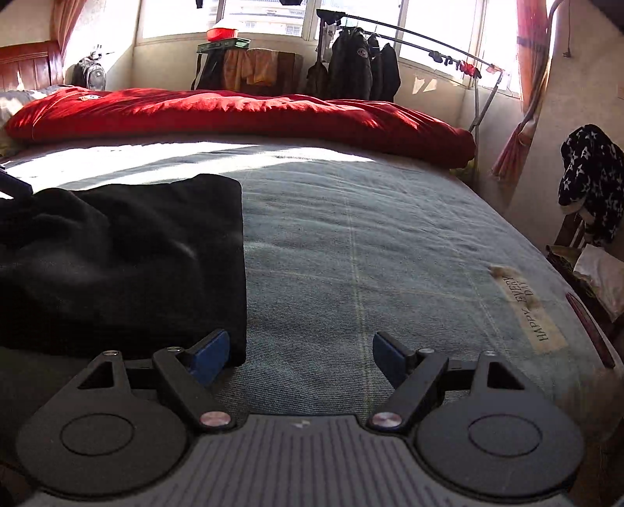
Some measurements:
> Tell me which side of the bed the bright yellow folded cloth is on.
The folded cloth is black, not yellow; it's on the left.
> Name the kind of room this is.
A bedroom
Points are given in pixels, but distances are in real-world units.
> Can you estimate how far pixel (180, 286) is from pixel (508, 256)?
Around 19.4 inches
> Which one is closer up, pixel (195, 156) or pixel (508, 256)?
Pixel (508, 256)
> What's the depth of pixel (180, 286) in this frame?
Around 8.8 inches
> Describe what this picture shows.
A black two-fingered gripper is in front of a bed with a grey-blue cover, a black cloth on the left and a rolled red duvet across the far side, with clothes hanging on a rack by sunlit windows.
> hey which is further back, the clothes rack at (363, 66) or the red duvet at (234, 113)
The clothes rack
